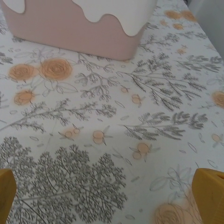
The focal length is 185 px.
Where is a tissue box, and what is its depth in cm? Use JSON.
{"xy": [74, 23], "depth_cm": 21.2}
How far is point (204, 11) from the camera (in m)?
0.468
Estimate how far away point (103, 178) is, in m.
0.168
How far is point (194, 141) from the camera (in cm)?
20.3
